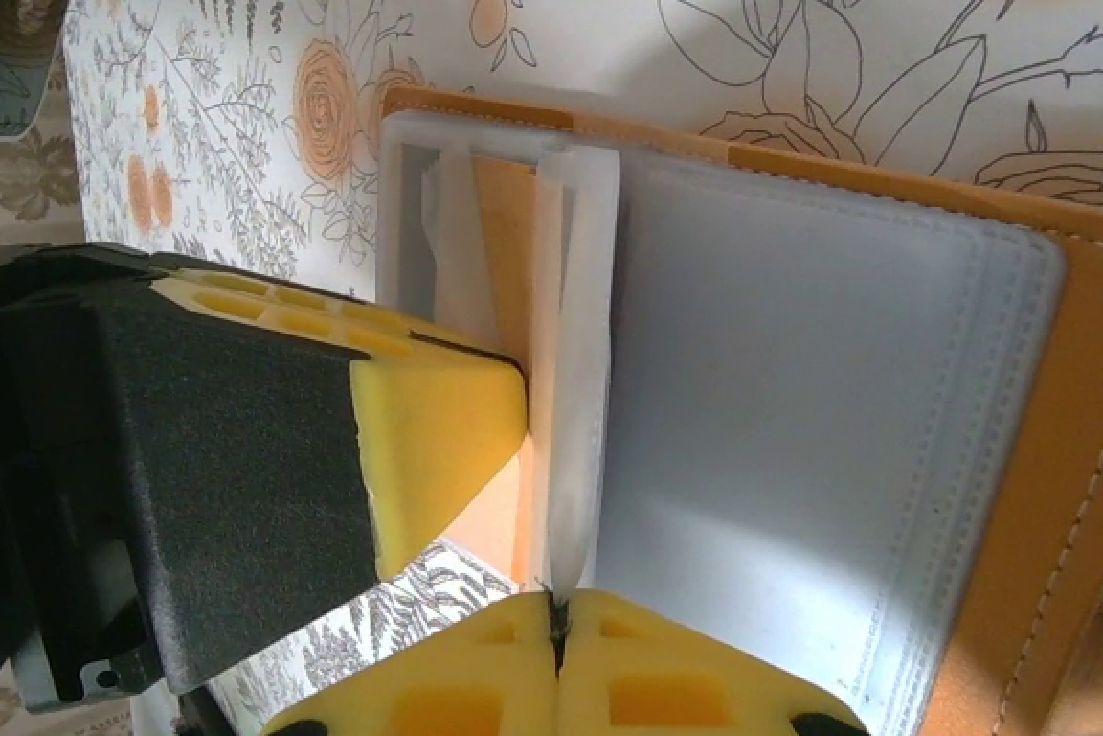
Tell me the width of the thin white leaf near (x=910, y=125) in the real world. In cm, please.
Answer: Around 1.0cm across.
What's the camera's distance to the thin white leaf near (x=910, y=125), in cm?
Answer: 9.7cm.
